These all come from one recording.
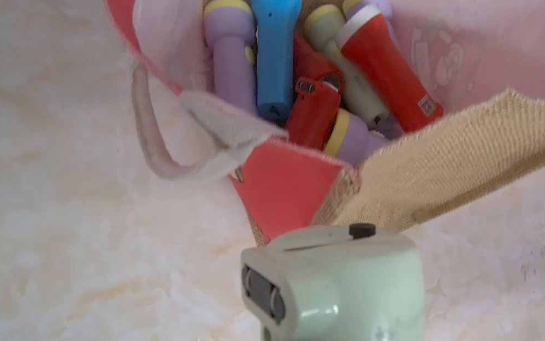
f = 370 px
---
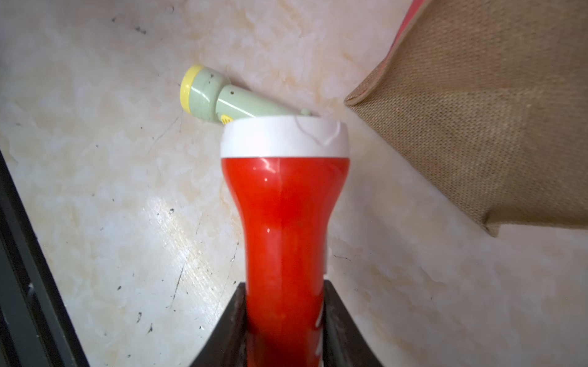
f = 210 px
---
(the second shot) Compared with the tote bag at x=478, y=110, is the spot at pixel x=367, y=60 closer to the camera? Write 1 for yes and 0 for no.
0
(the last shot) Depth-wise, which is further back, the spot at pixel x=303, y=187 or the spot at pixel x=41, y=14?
The spot at pixel x=41, y=14.
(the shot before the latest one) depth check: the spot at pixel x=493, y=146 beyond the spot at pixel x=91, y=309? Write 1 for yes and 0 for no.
0
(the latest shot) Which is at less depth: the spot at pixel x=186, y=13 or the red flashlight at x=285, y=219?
The red flashlight at x=285, y=219 is the nearer one.
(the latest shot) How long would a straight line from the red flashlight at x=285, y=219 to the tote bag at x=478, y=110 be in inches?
I'd say 7.1 in.
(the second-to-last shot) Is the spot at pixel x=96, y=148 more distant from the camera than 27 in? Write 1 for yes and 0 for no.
0
